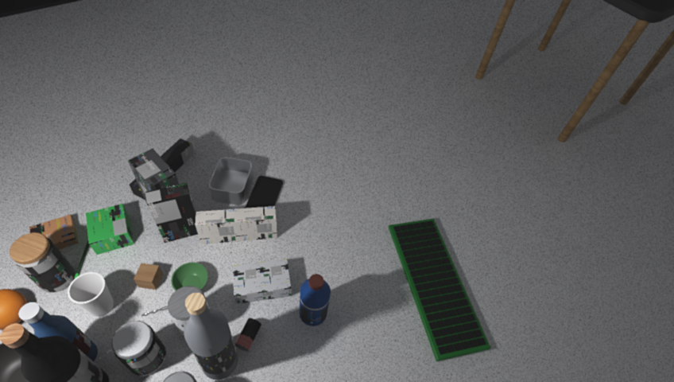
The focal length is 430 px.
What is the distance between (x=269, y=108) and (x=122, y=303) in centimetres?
73.2

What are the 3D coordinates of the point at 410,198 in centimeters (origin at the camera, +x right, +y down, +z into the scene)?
(21.0, 2.2, 122.4)

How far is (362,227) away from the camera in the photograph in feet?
3.77

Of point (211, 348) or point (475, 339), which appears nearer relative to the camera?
point (211, 348)

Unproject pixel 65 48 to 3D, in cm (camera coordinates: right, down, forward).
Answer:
(-95.7, -50.3, 151.2)

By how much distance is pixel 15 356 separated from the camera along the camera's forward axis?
0.87 m

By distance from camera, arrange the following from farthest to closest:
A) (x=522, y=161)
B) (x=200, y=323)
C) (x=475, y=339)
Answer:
1. (x=522, y=161)
2. (x=475, y=339)
3. (x=200, y=323)

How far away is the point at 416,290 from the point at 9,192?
1.08m

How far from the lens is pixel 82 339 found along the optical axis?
0.83 m

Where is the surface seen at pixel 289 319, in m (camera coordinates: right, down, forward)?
(-0.108, 0.292, 0.976)

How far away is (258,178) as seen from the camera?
1211mm

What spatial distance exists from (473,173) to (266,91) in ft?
2.39

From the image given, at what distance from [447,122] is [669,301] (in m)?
0.78

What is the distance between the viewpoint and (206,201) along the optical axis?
3.797ft

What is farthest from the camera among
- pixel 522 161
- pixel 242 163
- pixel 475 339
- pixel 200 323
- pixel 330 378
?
pixel 522 161

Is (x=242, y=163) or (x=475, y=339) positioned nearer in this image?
(x=475, y=339)

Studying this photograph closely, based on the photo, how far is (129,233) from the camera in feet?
3.43

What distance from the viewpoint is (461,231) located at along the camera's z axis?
3.834 ft

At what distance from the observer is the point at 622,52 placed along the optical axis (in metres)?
1.16

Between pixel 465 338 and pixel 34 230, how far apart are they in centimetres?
104.4

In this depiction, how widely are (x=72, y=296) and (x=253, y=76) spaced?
0.91 m

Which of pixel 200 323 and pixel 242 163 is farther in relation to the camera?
pixel 242 163

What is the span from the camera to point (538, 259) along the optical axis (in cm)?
113.2
